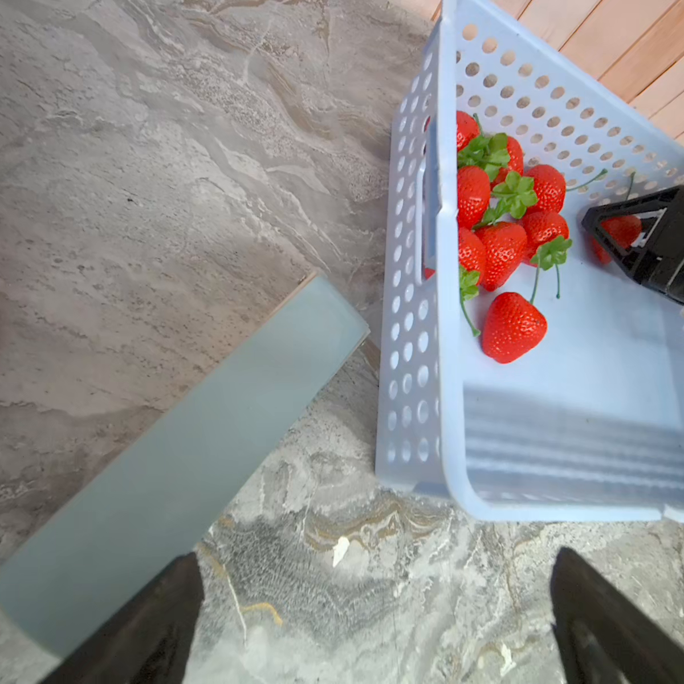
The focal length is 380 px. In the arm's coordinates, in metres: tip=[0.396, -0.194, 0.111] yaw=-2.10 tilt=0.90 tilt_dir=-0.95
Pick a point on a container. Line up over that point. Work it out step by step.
Container: at (614, 428)
Spot straight below the gripper: (280, 531)
Gap right in the image ≈ 0.256 m
Gap up in the image ≈ 0.057 m
Image right, in the arm's axes = (cos(yaw), sin(yaw)) = (cos(-2.10), sin(-2.10)) = (-0.505, -0.863)
Image up, in the arm's axes = (-sin(yaw), cos(yaw)) = (0.863, -0.505)
Move = gap right × image right + gap up × image up = 0.256 × (-0.505, -0.863) + 0.057 × (0.863, -0.505) = (-0.080, -0.250) m
Target = tip + move = (0.396, -0.194) + (-0.080, -0.250) = (0.316, -0.444) m
Length of the move = √((-0.080)² + (-0.250)²) = 0.262 m
Lined up before the move (within 0.02 m)? 0.262 ≥ 0.02, so no
